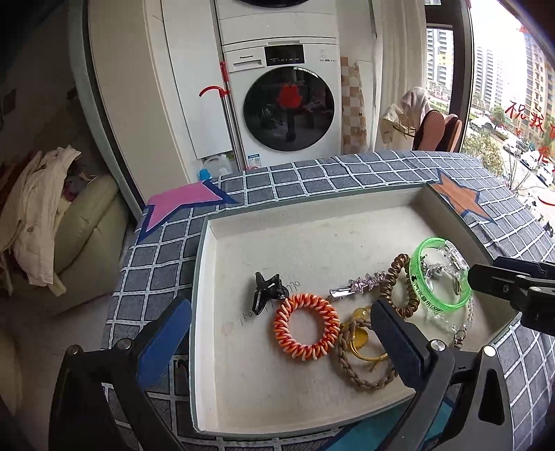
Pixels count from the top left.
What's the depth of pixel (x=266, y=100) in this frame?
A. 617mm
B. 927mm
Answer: B
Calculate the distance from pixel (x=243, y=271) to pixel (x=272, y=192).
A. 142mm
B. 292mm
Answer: A
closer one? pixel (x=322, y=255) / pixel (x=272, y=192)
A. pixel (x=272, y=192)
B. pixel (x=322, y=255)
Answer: B
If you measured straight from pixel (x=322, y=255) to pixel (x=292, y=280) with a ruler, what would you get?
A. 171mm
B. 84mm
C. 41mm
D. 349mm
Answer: C
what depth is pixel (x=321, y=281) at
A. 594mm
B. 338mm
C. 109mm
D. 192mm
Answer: D
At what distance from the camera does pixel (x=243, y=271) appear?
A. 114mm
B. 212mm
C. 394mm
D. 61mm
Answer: B
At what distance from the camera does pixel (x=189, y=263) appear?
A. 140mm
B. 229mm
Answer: B
